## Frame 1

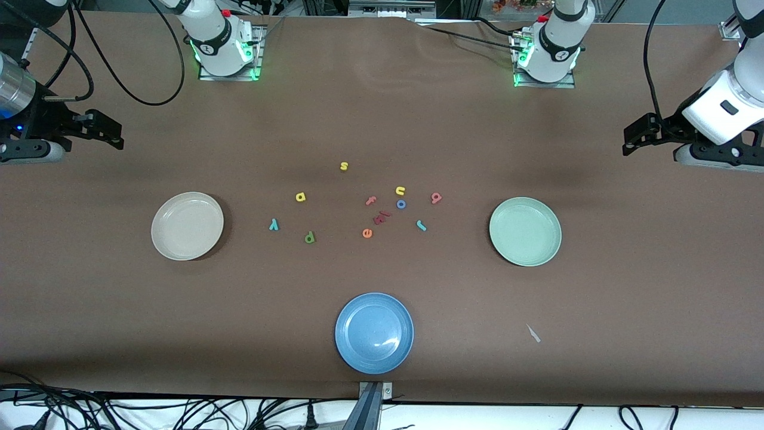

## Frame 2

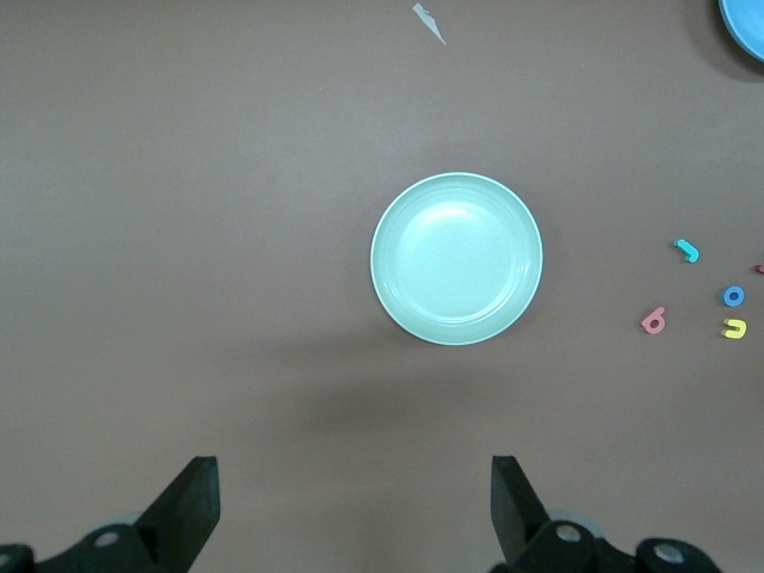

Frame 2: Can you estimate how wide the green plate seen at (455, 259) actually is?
8 inches
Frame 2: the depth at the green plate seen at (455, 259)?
21 inches
